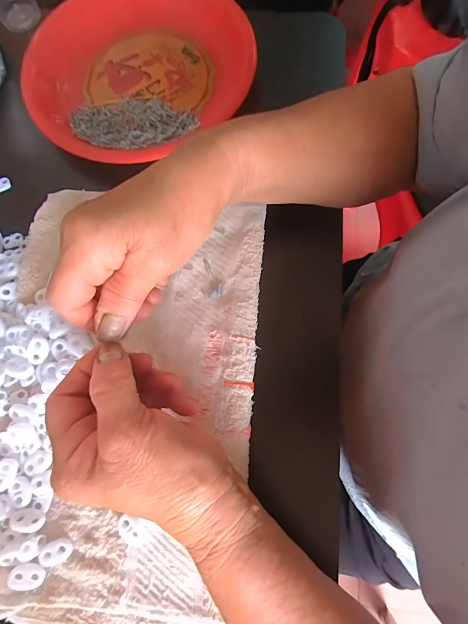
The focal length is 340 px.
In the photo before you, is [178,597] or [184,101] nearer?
[178,597]

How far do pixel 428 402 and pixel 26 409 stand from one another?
0.287 meters

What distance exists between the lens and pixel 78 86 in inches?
14.34

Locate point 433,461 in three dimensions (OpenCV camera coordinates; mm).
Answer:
(122, 91, 199)

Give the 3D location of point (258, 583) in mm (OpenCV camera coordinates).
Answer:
(13, 141, 172)

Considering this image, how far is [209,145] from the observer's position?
195mm

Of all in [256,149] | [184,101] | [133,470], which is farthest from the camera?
[184,101]

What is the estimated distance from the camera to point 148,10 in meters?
0.376

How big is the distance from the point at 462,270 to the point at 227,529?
0.199m

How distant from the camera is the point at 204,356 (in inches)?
10.94

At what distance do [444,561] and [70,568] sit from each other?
0.249 m

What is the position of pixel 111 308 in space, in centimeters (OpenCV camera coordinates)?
(-7.2, -0.2, 20.6)

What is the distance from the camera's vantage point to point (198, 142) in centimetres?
19.9

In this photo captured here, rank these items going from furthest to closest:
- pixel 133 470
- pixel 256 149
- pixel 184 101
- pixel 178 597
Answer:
1. pixel 184 101
2. pixel 178 597
3. pixel 256 149
4. pixel 133 470

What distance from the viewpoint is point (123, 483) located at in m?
0.170

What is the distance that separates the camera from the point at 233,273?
0.959 feet

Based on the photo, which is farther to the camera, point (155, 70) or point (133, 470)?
point (155, 70)

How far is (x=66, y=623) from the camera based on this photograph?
0.237 m

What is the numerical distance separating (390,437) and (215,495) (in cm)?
14.3

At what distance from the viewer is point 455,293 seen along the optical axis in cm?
19.9

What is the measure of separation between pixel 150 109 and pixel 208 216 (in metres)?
0.219

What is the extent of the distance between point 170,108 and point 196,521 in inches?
14.14

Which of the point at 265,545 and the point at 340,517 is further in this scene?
the point at 340,517
